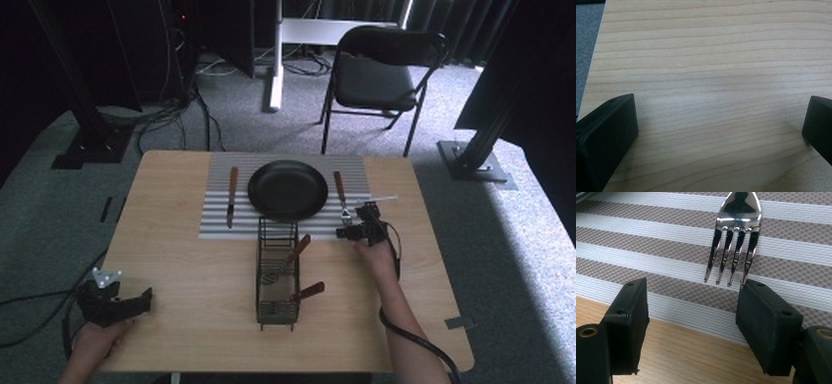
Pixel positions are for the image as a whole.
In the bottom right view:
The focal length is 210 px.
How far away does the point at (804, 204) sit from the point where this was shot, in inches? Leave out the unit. 4.9
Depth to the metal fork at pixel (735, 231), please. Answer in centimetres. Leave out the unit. 12.0
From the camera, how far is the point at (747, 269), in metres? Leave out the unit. 0.118
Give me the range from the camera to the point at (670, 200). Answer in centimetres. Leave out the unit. 13.7
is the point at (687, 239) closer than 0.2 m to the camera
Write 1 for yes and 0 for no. 1
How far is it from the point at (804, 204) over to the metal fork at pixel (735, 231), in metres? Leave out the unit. 0.041
